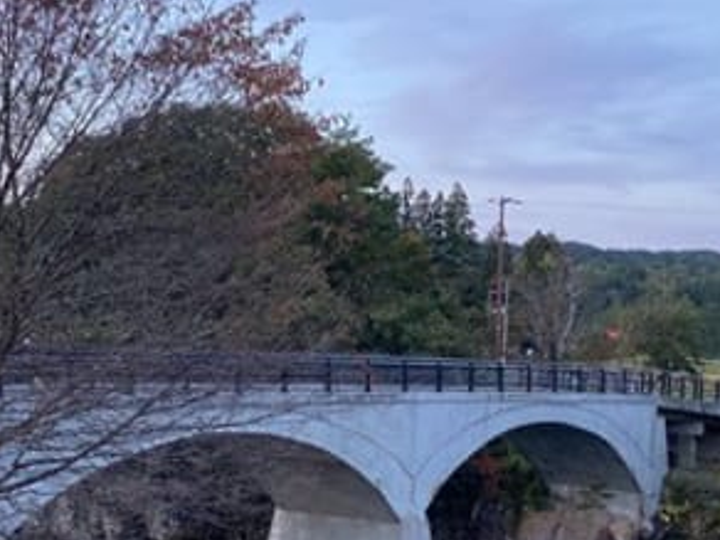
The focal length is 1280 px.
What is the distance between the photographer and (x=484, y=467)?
3656 cm

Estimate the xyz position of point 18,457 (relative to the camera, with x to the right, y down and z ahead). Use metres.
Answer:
(-3.01, 1.66, 11.02)

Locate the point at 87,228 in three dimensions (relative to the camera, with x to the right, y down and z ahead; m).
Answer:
(-2.30, -0.36, 10.63)

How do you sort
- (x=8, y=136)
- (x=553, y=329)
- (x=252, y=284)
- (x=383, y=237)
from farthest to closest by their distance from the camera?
(x=553, y=329) > (x=383, y=237) > (x=252, y=284) > (x=8, y=136)

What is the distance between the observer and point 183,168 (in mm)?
11095

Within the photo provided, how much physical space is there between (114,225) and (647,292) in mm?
60702

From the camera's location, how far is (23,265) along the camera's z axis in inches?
409

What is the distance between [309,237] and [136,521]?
9207 mm

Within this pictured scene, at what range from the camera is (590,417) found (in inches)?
1343

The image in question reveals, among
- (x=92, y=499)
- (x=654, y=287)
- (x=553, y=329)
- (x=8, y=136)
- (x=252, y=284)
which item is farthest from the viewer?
(x=654, y=287)

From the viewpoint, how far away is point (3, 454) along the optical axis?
41.0 ft

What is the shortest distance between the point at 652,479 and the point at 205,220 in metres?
28.2

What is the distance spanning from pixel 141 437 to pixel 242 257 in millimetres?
1947

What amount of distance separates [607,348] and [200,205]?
48036 millimetres

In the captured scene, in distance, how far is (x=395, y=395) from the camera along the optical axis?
27.1 meters

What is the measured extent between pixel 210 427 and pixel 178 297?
173 centimetres

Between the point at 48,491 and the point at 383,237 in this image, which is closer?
the point at 48,491

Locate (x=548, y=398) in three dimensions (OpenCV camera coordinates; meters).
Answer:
(4.62, 3.19, 32.77)

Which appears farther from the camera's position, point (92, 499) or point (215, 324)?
point (92, 499)

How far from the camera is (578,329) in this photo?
200 feet

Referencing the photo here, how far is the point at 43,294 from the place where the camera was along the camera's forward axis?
34.6 feet

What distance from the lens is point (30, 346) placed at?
444 inches
